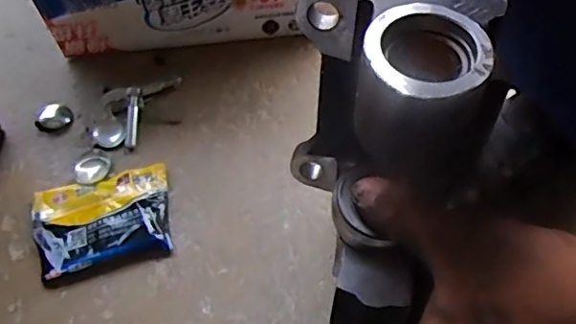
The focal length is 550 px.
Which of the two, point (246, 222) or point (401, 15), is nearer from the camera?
point (401, 15)

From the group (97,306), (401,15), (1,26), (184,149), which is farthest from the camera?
(1,26)

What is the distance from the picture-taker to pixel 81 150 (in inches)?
20.86

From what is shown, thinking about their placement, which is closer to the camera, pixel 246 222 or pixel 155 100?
pixel 246 222

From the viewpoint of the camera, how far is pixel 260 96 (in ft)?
1.81

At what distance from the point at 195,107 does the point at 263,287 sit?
0.19m

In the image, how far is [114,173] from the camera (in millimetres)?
513

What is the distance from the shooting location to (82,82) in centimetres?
56.2

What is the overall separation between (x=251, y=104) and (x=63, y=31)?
0.650 feet

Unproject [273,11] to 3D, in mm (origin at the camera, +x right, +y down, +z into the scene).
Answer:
(-15, -152, 557)

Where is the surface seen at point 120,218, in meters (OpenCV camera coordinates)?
(-0.144, 0.048, 0.473)

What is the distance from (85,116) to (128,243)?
0.496 ft

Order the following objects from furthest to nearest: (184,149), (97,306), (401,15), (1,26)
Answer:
1. (1,26)
2. (184,149)
3. (97,306)
4. (401,15)

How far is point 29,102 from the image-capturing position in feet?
1.83

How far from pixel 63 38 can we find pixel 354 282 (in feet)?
1.39

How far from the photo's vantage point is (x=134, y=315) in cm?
44.8

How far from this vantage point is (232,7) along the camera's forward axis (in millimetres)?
546

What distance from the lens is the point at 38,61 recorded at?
58.5 cm

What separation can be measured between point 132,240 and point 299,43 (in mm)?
268

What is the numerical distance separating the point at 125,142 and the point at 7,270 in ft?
0.49

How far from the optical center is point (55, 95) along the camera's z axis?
560mm

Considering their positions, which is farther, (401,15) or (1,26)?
(1,26)

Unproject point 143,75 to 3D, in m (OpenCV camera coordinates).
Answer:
(-0.148, -0.088, 0.564)
